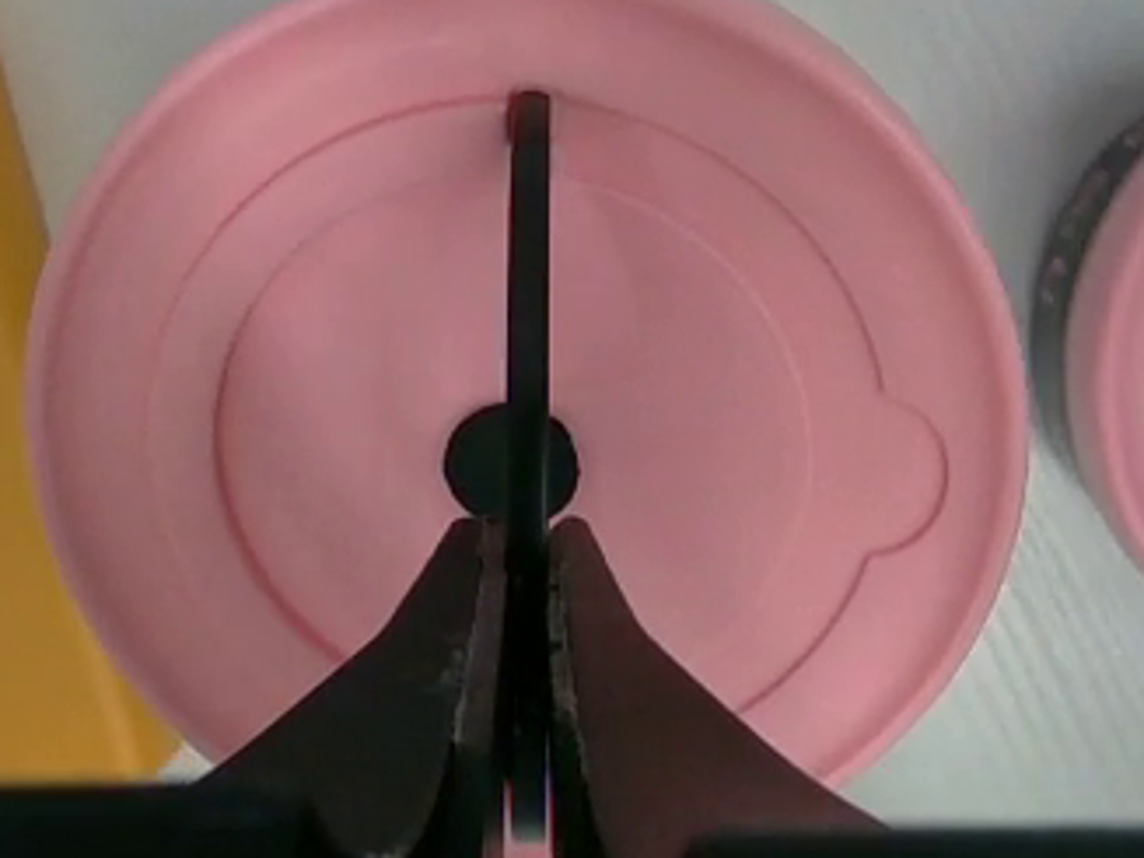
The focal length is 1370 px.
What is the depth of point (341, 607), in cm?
17.5
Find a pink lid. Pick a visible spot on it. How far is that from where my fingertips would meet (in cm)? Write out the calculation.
Where the fingertips would meet: pixel (519, 553), depth ≈ 14.9 cm
Pink lid: pixel (785, 372), depth ≈ 16.8 cm
Ahead = object depth - fingertip depth = 16.8 - 14.9 = 1.9 cm
Right of the fingertips ≈ 3.3 cm
Down from the fingertips ≈ -2.0 cm
Straight-line distance = sqrt(ahead^2 + right^2 + down^2) = sqrt(1.9^2 + 3.3^2 + (-2.0)^2) = 4.3 cm
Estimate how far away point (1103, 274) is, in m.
0.233
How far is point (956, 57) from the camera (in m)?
0.298
